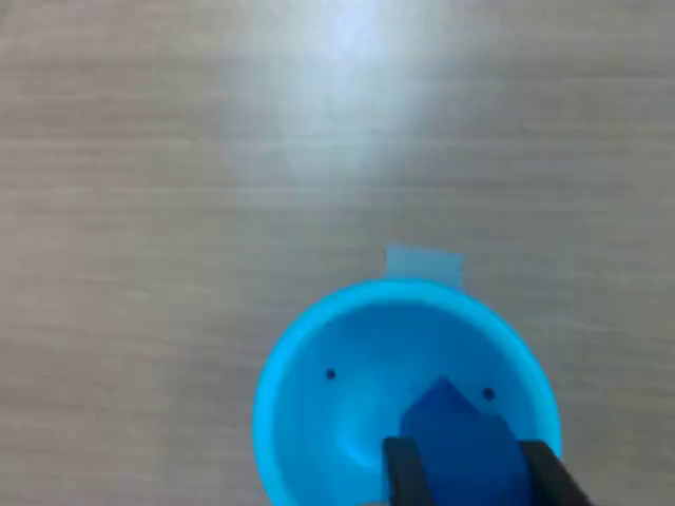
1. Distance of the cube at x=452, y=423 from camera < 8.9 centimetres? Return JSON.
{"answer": false}
